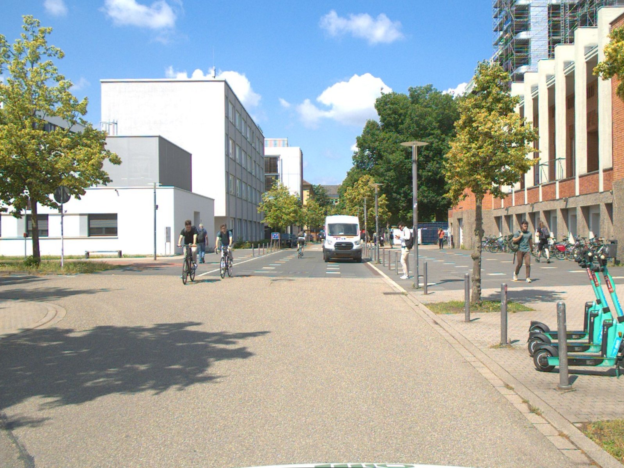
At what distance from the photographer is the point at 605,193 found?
2953 centimetres

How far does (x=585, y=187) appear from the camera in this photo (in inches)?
1255

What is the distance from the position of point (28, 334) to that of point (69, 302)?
4.35m

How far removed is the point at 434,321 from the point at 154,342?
471 cm

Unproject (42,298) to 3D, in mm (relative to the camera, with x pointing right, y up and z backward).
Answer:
(-6222, -1409, -14763)

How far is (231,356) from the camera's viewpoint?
766 centimetres

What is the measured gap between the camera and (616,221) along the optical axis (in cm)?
2394

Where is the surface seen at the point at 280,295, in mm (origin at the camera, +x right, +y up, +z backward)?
(-738, -1401, -14978)

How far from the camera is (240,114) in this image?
73.3 meters

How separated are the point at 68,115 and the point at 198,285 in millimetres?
10884

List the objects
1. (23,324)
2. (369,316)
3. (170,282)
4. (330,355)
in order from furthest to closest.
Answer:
1. (170,282)
2. (369,316)
3. (23,324)
4. (330,355)

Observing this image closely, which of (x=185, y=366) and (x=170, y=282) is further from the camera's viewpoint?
(x=170, y=282)

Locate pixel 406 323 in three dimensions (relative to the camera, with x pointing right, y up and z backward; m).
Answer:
(1.61, -1.43, -10.62)

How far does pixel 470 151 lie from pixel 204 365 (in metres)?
7.13

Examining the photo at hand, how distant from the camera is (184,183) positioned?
5289 cm

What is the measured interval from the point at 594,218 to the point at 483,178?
23.0 m

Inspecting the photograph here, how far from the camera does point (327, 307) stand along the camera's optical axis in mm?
12666

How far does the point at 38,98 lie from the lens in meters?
24.0

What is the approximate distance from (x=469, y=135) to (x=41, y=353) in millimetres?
8503

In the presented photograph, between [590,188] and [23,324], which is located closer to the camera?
[23,324]

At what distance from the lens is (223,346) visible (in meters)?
8.28

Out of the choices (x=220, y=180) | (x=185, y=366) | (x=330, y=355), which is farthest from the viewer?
(x=220, y=180)

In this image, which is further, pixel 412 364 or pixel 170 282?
pixel 170 282
